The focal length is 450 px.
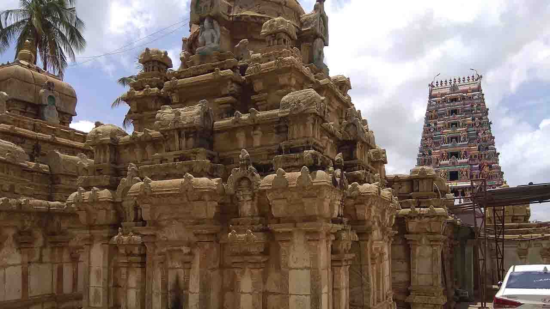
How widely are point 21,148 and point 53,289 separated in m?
4.51

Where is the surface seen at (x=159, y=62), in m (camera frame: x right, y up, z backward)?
(-3.49, 2.79, -13.45)

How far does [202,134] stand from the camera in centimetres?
996

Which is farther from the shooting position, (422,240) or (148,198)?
(422,240)

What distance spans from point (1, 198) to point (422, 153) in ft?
163

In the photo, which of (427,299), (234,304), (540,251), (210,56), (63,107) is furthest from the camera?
(540,251)

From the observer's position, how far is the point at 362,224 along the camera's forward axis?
10250 mm

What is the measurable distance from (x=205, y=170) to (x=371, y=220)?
3976mm

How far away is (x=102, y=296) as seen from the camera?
1077 cm

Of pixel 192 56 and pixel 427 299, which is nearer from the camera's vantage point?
pixel 192 56

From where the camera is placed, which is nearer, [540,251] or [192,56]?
[192,56]

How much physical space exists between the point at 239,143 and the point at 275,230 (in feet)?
7.85

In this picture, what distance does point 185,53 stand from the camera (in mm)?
13250

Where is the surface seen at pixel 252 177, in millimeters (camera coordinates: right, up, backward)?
(-466, -466, -9031)

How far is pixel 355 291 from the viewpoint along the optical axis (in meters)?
10.3

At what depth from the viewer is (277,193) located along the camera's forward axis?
8445mm

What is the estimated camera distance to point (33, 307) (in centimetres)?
1268

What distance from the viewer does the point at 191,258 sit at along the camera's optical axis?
366 inches

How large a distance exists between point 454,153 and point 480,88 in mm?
9058

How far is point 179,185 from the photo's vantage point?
30.1 ft

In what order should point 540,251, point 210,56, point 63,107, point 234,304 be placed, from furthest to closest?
point 540,251 → point 63,107 → point 210,56 → point 234,304

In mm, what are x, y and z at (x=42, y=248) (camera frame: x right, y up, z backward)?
(-6889, -2780, -13203)

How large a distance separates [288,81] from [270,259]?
4013 millimetres
